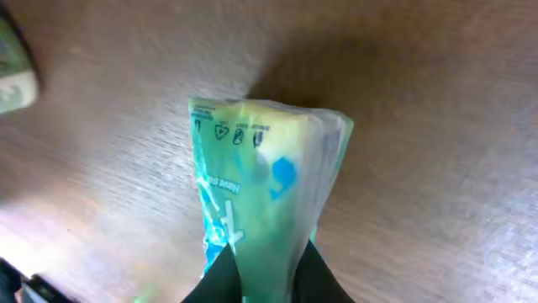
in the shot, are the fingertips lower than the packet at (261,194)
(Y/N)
Y.
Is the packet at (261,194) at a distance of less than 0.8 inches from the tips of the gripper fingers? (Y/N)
N.
